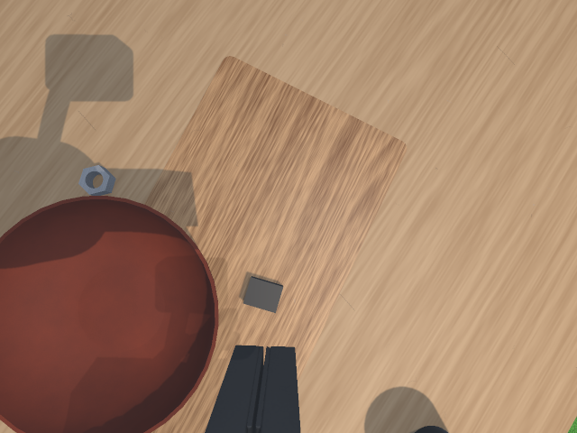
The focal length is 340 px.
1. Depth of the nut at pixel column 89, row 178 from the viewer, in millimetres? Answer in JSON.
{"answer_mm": 332}
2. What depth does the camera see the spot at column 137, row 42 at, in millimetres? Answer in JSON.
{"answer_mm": 353}
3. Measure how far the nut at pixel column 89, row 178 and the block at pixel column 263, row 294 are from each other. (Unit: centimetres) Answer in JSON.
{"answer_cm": 20.2}
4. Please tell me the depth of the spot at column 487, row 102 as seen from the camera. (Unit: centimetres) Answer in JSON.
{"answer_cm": 36.5}
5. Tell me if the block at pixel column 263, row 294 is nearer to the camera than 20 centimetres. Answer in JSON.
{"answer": false}
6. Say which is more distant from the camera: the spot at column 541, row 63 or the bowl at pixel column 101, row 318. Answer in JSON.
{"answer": "spot at column 541, row 63"}
